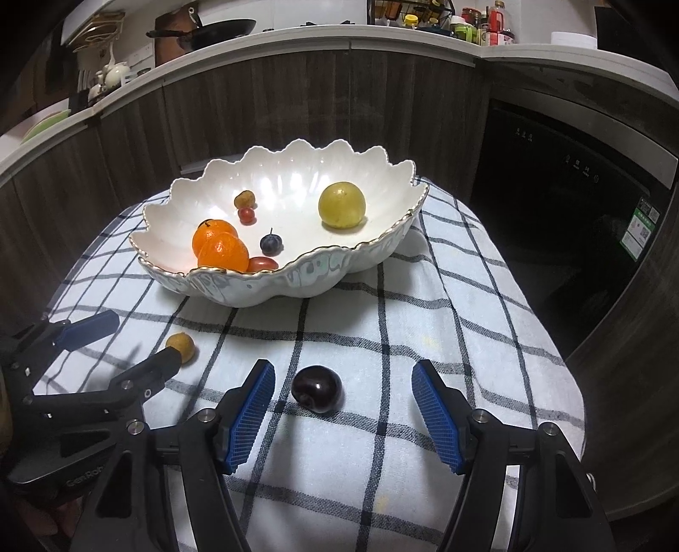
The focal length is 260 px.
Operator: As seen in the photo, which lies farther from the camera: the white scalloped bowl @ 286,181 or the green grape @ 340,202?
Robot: the white scalloped bowl
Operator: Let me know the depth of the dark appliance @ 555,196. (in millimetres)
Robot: 361mm
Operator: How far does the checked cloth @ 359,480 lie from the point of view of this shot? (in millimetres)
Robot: 111mm
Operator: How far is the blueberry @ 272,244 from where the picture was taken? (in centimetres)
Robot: 23.1cm
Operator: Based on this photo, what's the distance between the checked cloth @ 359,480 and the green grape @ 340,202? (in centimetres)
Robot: 22.4cm
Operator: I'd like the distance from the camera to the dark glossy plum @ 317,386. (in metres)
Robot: 0.133m
